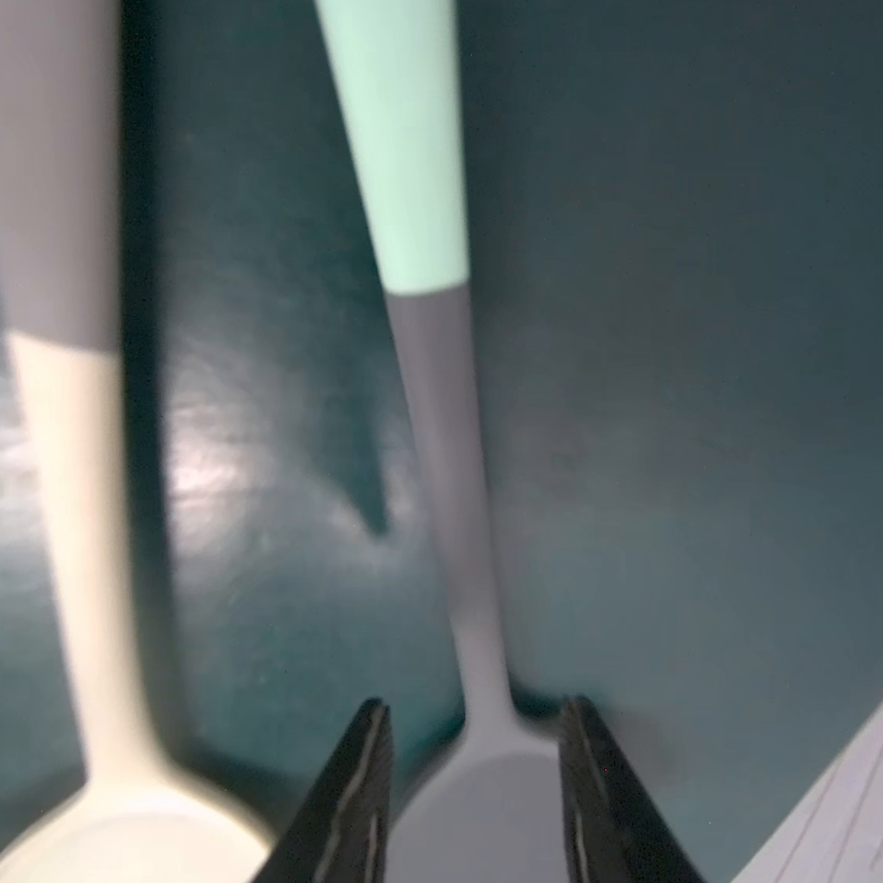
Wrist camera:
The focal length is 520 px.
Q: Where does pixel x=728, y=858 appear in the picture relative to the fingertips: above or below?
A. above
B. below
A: B
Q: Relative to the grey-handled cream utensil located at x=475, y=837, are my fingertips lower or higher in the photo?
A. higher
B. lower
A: A
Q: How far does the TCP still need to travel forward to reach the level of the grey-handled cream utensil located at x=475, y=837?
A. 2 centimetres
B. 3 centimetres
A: B
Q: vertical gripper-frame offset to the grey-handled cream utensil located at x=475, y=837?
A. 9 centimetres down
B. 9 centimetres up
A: A
